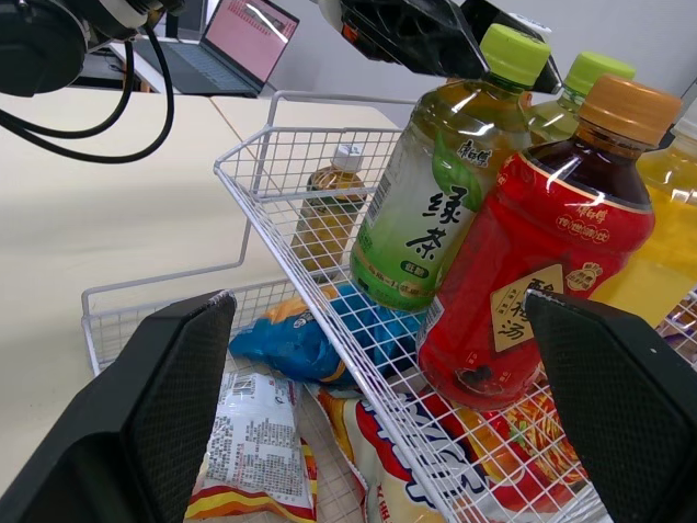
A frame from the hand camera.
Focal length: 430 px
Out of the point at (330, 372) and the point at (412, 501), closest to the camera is the point at (412, 501).
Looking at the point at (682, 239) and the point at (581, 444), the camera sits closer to the point at (581, 444).
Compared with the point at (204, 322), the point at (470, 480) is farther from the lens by 15.6 centimetres.
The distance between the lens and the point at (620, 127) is 14.5 centimetres.
